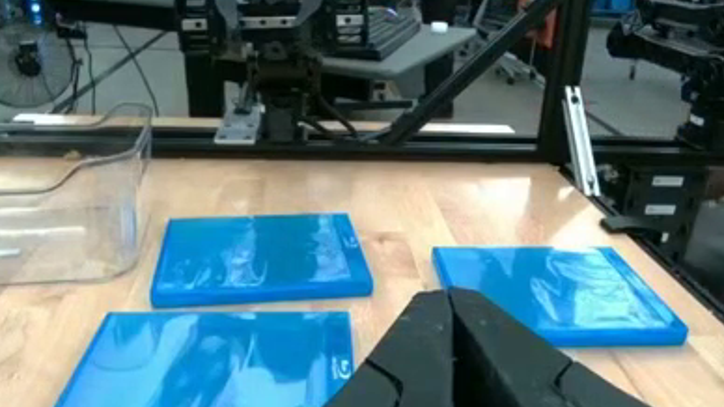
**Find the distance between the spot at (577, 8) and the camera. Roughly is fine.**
74 centimetres, roughly.

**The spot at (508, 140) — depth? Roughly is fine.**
Estimated at 85 centimetres.

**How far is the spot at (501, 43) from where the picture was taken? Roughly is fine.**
About 76 centimetres.

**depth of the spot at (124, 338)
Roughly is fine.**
41 centimetres.

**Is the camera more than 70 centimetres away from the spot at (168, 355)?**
no

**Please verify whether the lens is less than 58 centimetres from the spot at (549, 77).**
no

